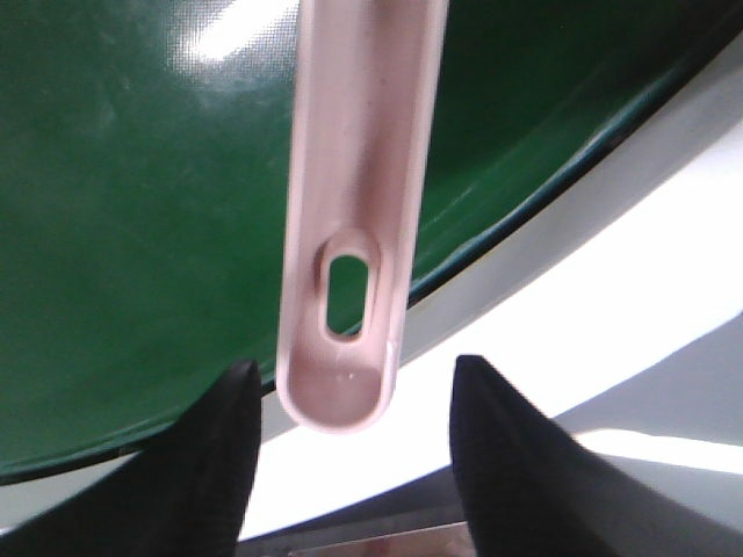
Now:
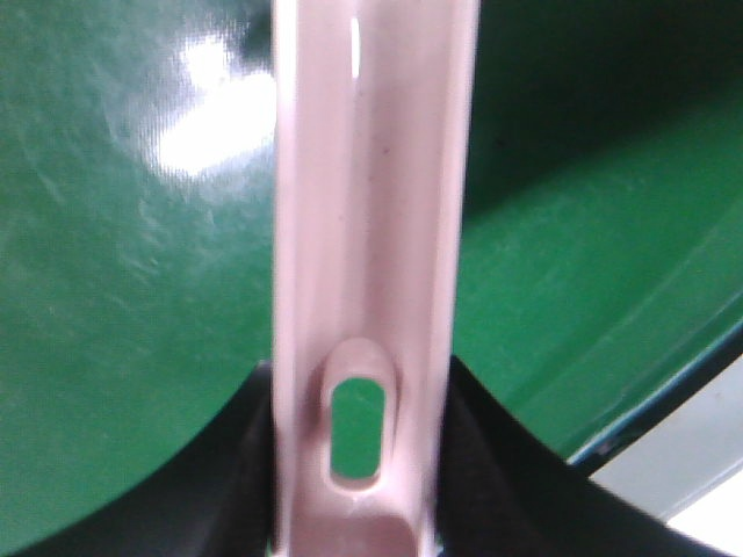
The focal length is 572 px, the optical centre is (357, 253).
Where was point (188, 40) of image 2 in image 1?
out of view
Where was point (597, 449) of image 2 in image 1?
[608, 143]
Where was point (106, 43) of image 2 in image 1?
out of view
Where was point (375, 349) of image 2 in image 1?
moved
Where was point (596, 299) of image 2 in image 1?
out of view
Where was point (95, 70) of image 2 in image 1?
out of view
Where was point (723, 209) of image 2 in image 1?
out of view
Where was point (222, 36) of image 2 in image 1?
out of view
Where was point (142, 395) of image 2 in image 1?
[81, 33]
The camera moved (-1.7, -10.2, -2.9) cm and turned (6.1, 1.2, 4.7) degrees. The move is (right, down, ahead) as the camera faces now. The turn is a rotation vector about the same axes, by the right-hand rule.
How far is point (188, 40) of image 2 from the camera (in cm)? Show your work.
In image 1: out of view, so can't triangulate
Depth by eye ≈ 15.8 cm
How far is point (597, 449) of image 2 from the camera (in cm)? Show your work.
In image 1: (608, 143)
Lens distortion: small
Corrected for the turn = (608, 143) rotated by (-6.1, -1.2, -4.7) degrees = (583, 187)
Parallax in y = 187 - 449 = -262 px
Pixels from centre = 187 - 253 = -66 px
Depth = (focal length · move down - pixels from centre · move ahead) / parallax = (572 · (-10.2) - (-66) · (-2.9)) / (-262) = (-5834.4 - 191.4) / (-262) = -6025.8 / (-262) = 23.0 cm
